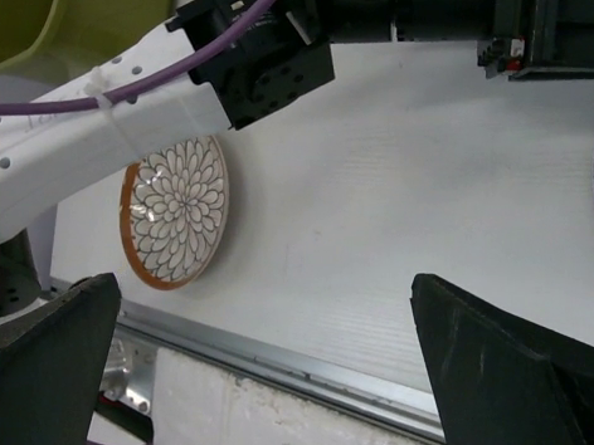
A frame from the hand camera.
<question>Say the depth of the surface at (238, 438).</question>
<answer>50.3 cm</answer>
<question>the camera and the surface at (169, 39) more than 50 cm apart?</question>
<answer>no</answer>
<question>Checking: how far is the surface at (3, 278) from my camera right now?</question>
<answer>31.9 cm</answer>
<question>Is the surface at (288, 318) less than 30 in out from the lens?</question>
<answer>yes</answer>
